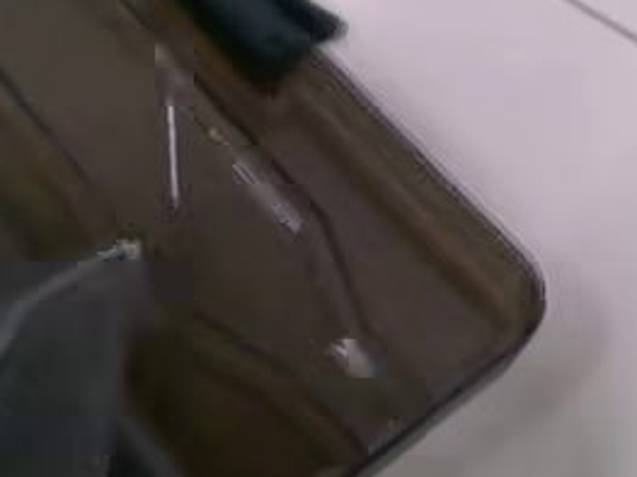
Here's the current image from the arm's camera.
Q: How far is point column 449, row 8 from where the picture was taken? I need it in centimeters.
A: 24.2 cm.
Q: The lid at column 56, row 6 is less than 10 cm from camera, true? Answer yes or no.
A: No.
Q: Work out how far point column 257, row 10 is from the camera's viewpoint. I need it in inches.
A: 8.7 in.
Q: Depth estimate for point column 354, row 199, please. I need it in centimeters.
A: 19.7 cm.
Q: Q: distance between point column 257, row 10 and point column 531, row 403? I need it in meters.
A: 0.108 m.
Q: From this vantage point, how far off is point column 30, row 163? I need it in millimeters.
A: 195 mm.
